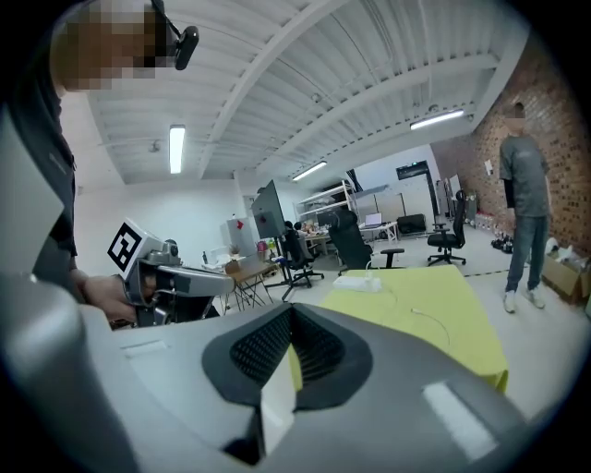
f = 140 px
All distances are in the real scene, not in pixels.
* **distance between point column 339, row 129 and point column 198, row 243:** 3.91 meters
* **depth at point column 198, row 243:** 2.65 meters
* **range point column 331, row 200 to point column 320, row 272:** 3.31 meters
